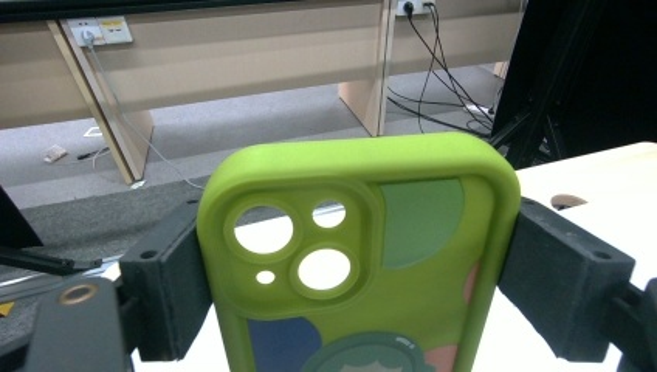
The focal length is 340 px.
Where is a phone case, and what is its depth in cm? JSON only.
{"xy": [363, 296], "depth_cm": 7.9}
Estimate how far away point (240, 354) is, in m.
0.08
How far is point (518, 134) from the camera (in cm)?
137.2
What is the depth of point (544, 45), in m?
1.17
